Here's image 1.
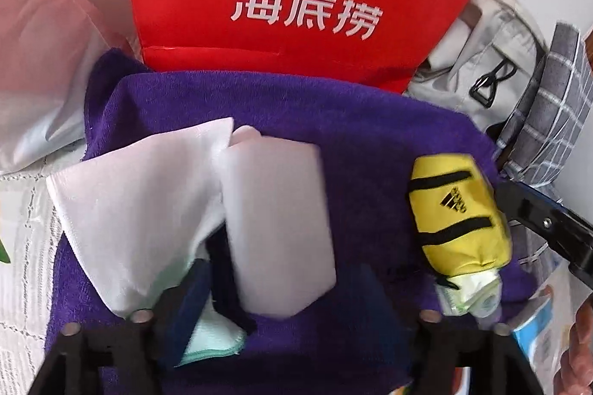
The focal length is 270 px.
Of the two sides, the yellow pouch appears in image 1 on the right.
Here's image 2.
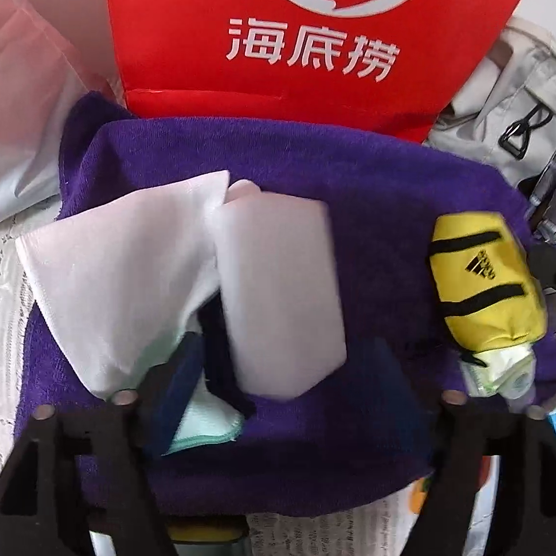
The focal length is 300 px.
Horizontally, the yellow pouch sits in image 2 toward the right.
